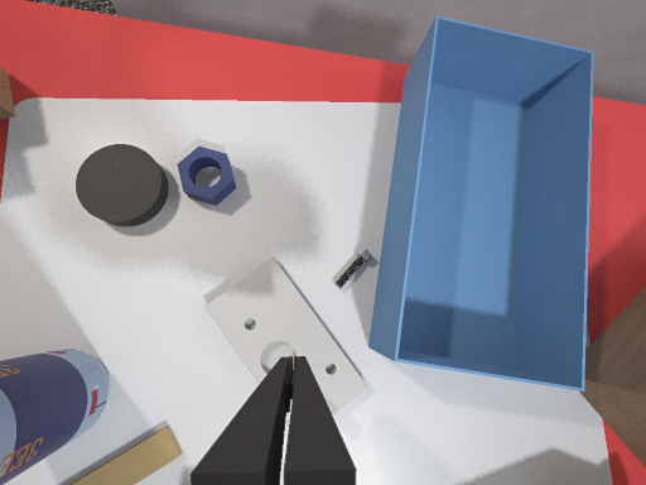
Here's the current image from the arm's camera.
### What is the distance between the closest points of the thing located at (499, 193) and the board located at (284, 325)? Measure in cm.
1.6

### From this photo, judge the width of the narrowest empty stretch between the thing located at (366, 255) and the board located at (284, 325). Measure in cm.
2.2

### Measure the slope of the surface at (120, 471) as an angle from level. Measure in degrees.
0

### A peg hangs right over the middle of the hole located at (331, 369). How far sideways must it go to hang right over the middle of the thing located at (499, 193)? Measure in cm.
14.0

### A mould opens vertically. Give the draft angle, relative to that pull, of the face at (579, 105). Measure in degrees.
0

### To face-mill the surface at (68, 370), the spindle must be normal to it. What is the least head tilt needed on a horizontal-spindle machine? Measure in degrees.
0

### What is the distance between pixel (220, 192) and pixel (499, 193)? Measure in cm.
20.0

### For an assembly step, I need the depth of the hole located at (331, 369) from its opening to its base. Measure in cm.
0.6

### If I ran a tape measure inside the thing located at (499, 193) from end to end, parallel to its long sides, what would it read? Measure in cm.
20.1

